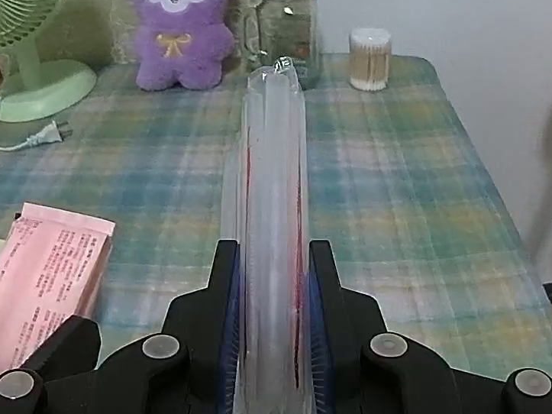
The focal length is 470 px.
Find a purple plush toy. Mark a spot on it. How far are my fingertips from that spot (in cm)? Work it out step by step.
Where the fingertips would meet: pixel (274, 267), depth ~ 12.9 cm
Purple plush toy: pixel (183, 40), depth ~ 60.5 cm
Ahead = object depth - fingertip depth = 60.5 - 12.9 = 47.6 cm
Right of the fingertips ~ -11.6 cm
Down from the fingertips ~ -16.4 cm
Distance = sqrt(ahead**2 + right**2 + down**2) = sqrt(47.6**2 + (-11.6)**2 + (-16.4)**2) = 51.7 cm
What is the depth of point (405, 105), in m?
0.579
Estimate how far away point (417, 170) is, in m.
0.467
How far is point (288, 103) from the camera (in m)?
0.128
